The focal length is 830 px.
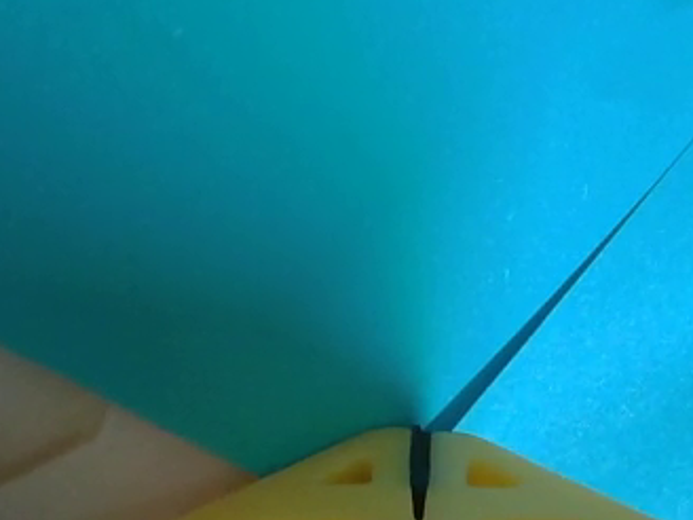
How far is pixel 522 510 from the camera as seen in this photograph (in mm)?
74

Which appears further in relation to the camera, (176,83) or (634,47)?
(634,47)

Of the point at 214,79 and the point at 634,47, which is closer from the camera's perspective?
the point at 214,79

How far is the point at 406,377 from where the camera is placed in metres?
0.092

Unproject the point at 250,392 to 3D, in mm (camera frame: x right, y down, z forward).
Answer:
(-9, 12, 81)

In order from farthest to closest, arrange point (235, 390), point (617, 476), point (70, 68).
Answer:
1. point (617, 476)
2. point (235, 390)
3. point (70, 68)

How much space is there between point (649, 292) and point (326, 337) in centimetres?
5.1

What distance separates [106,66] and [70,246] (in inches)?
0.56

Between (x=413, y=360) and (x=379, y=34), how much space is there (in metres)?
0.037

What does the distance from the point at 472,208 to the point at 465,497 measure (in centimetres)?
2.8

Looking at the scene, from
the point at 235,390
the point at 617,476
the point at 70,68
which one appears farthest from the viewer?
the point at 617,476

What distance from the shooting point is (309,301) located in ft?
0.261

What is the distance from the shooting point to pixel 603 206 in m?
0.097

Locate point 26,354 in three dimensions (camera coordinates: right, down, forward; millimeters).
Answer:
(-24, 7, 67)

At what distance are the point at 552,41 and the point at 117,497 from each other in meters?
0.059

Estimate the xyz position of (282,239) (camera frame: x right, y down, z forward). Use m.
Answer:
(-0.006, -0.002, 0.075)

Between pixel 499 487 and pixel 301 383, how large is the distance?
21 millimetres

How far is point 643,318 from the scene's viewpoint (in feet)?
0.367

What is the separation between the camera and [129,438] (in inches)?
2.98

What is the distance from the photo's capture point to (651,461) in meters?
0.131

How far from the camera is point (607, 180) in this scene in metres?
0.096

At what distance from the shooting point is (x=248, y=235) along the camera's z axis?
0.073 m
